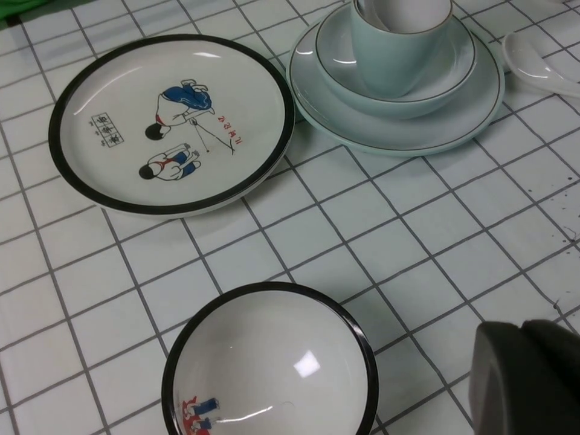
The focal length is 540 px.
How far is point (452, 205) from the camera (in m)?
0.416
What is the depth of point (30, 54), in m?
0.498
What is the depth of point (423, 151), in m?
0.418
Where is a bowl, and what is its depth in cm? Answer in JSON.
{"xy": [270, 369], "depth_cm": 33.4}
